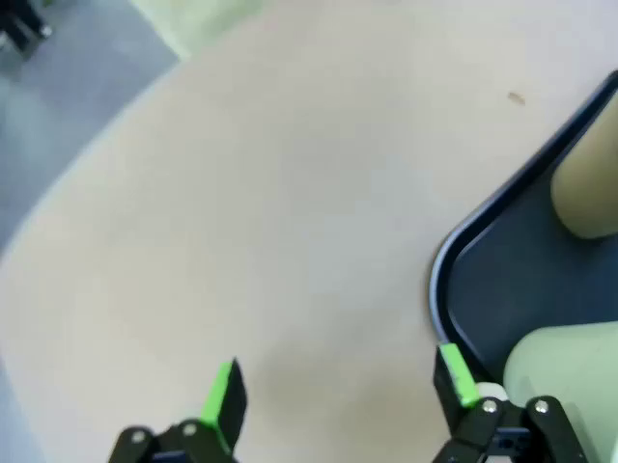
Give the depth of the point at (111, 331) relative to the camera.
273 millimetres
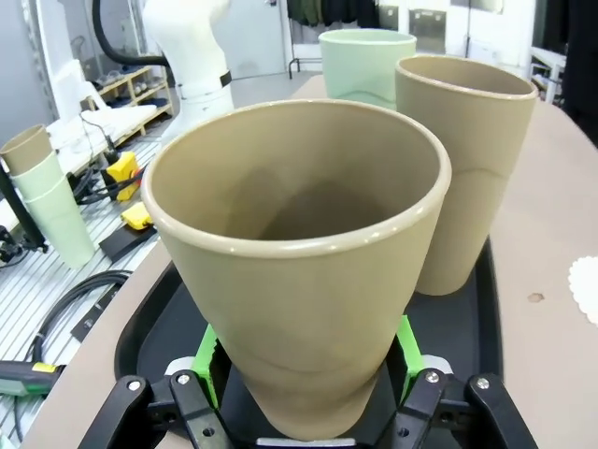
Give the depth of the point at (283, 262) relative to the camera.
61 millimetres
